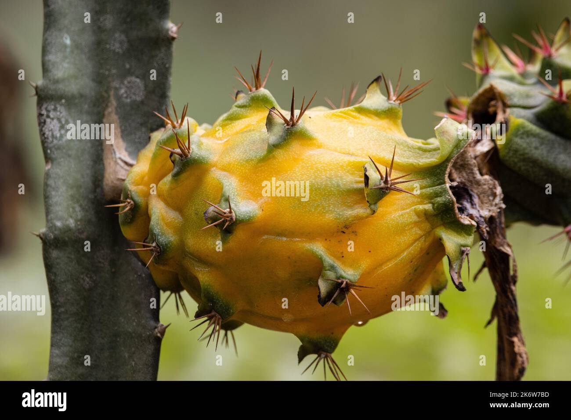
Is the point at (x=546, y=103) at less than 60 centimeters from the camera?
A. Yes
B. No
A.
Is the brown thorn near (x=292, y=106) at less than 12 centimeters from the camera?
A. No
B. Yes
A.
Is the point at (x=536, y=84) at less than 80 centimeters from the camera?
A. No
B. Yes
B.
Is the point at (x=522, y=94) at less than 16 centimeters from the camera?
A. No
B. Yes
A.
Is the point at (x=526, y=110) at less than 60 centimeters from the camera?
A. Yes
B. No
A.
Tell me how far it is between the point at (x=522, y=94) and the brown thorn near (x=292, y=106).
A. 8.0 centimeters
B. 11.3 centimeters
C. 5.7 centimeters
B.
